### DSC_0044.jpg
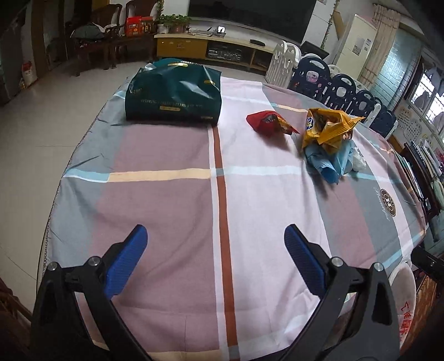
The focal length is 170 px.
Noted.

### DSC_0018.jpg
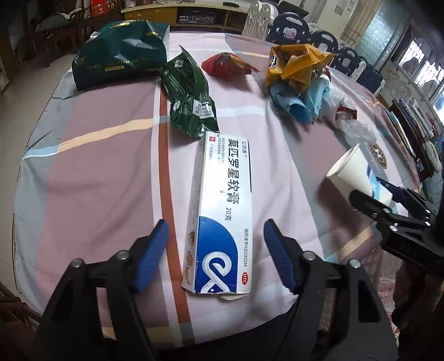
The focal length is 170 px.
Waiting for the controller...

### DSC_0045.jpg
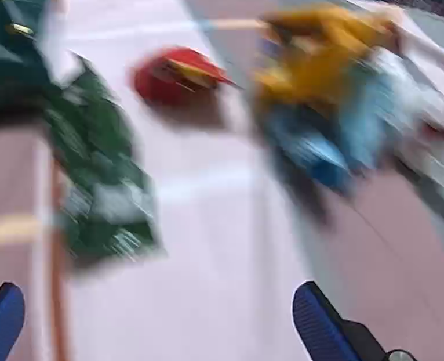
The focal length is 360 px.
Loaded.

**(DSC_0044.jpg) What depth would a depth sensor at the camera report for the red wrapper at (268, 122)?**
About 10.1in.

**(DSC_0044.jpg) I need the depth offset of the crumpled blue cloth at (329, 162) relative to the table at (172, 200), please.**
About 1.5in.

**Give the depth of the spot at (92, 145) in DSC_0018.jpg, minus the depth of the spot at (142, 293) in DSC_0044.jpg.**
1.2in.

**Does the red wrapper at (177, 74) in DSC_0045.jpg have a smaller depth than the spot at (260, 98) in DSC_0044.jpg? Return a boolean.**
True

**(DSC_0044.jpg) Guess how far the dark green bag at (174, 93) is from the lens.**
About 8.9in.

